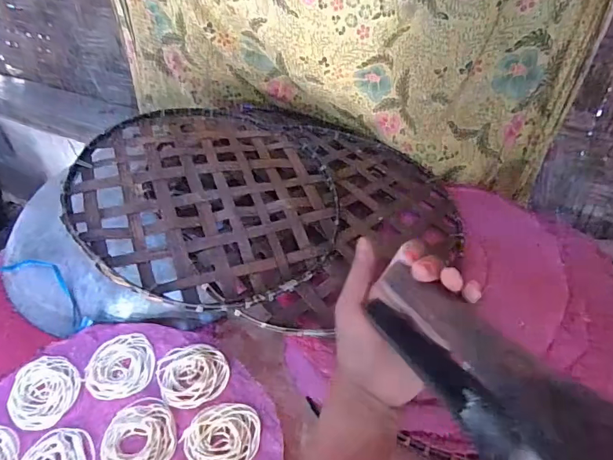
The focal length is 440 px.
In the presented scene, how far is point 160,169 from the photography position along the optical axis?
0.607 meters

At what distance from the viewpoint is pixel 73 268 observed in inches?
22.45

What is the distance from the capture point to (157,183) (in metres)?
0.587

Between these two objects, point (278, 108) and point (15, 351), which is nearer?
point (15, 351)

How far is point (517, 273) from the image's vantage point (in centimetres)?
56.4

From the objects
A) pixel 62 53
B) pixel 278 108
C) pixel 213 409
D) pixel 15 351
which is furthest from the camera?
pixel 62 53

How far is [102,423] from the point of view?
467 millimetres

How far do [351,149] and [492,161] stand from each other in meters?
0.224

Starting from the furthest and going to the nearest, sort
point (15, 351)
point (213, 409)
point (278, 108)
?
point (278, 108), point (15, 351), point (213, 409)

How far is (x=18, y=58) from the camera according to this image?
1425 mm

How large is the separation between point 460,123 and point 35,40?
50.35 inches

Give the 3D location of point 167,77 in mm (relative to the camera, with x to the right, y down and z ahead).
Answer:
(-283, -310, 894)

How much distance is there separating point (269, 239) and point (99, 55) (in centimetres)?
90.2

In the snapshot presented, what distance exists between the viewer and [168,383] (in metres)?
0.498

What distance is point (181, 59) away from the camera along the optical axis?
843mm

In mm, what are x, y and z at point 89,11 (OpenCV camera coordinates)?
(-527, -530, 1070)

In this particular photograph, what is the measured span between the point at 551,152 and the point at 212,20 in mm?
608

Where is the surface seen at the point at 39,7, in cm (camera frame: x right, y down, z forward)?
(-70.0, -58.4, 115.4)

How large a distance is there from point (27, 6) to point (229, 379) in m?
1.230

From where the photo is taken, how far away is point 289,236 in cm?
57.9

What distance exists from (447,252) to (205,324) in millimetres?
340

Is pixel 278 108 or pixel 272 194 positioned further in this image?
pixel 278 108
